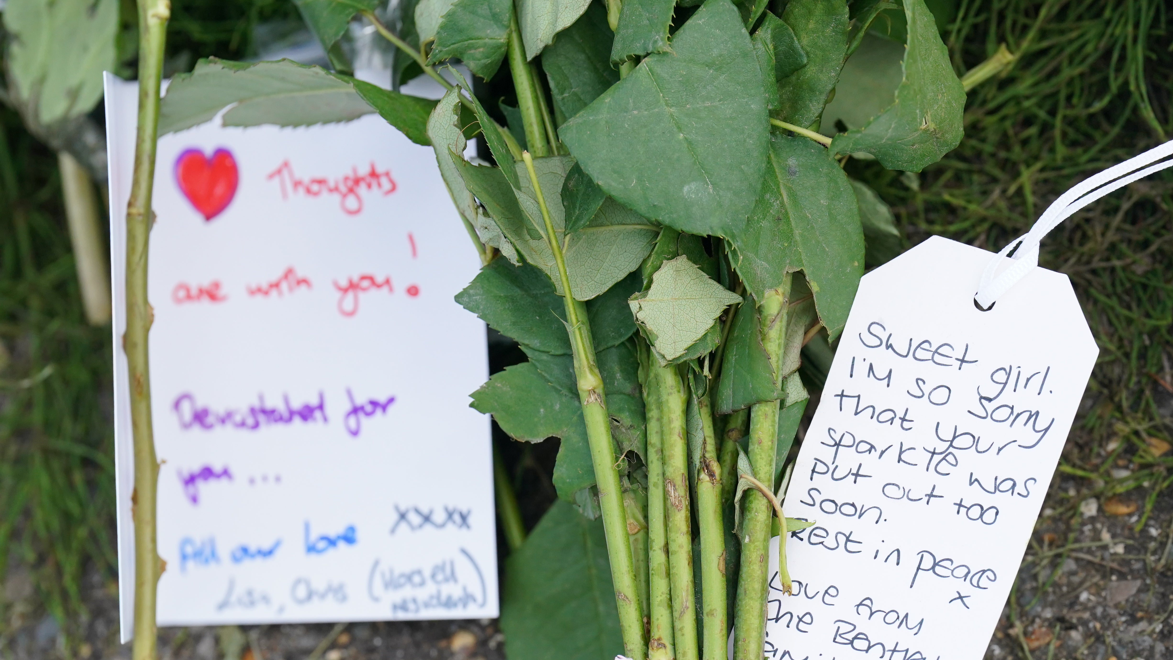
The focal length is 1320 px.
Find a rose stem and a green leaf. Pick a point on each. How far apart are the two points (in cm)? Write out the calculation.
Rose stem: pixel (759, 563), depth ~ 34.2 cm
Green leaf: pixel (683, 128), depth ~ 30.5 cm
Difference in the image plane ~ 10.5 cm
Depth difference = 34.2 - 30.5 = 3.7 cm
Distance = sqrt(difference in the image plane**2 + depth difference**2) = sqrt(10.5**2 + 3.7**2) = 11.1 cm
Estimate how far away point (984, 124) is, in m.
0.422
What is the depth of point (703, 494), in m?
0.338
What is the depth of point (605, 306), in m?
0.349
